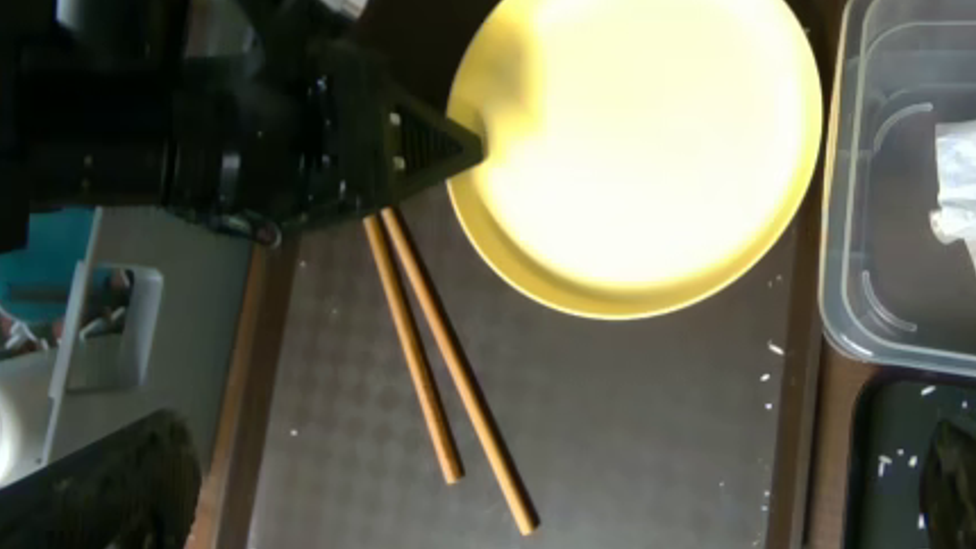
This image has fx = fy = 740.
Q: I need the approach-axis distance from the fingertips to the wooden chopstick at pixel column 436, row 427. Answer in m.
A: 0.223 m
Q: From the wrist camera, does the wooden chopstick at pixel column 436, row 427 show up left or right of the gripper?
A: left
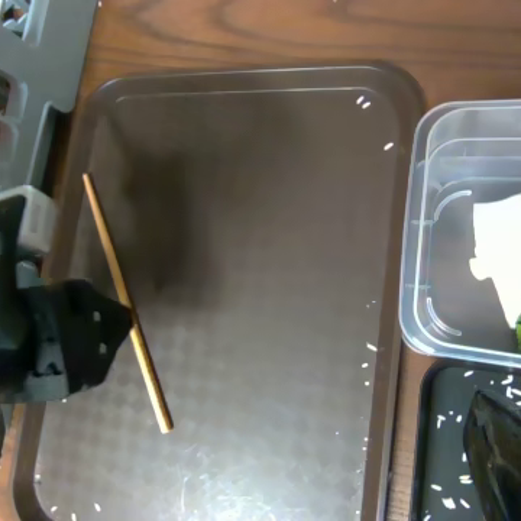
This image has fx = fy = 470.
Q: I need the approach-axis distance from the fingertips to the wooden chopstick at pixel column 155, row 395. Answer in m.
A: 0.224 m
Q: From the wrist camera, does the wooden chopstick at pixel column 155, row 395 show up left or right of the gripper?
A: left
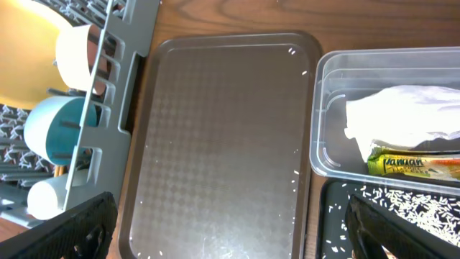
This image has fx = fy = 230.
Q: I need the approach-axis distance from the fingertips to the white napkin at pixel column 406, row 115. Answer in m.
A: 0.187 m
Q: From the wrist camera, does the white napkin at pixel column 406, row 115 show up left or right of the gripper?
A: right
